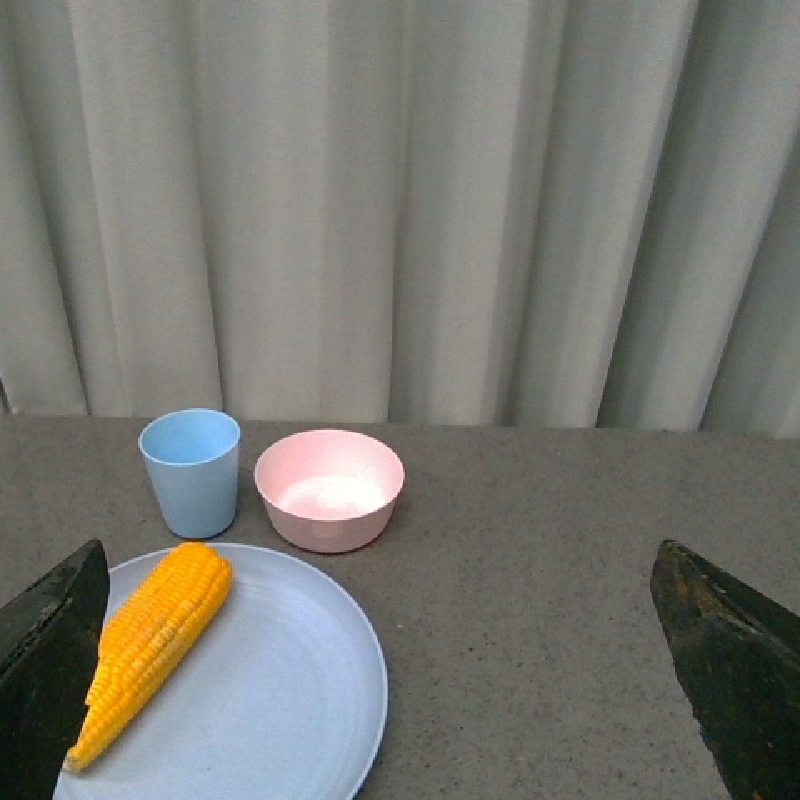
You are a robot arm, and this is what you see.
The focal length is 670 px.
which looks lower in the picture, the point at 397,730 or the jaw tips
the point at 397,730
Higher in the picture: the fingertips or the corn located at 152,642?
the fingertips
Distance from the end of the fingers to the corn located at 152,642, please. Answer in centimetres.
approx. 32.1 cm
